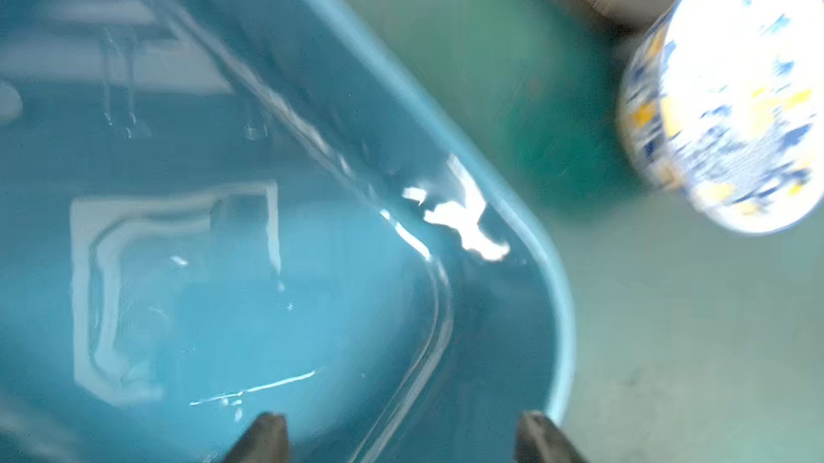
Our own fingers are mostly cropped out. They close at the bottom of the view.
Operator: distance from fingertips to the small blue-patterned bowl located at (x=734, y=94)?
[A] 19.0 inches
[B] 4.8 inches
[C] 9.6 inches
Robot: C
